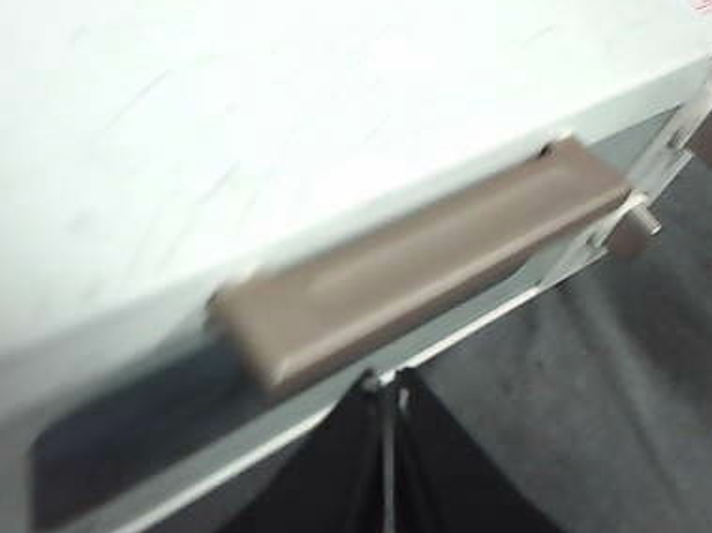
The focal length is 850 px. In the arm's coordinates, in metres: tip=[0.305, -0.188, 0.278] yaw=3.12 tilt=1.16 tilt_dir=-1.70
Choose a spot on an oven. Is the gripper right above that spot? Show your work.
Oven: at (205, 19)
Going straight down, the gripper lands at: (331, 498)
Error right in the picture ≈ -0.045 m
Error up in the picture ≈ 0.129 m
Picture right, in the arm's axes = (cos(yaw), sin(yaw)) = (cos(3.12), sin(3.12)) = (-1.000, 0.022)
Picture up, in the arm's axes = (-sin(yaw), cos(yaw)) = (-0.022, -1.000)
Move = error right × picture right + error up × picture up = -0.045 × (-1.000, 0.022) + 0.129 × (-0.022, -1.000) = (0.042, -0.130) m
New position = tip + move = (0.305, -0.188) + (0.042, -0.130) = (0.347, -0.318) m
Length of the move = √(0.042² + (-0.130)²) = 0.137 m
Lined up (within 0.02 m)? 0.137 ≥ 0.02, so no
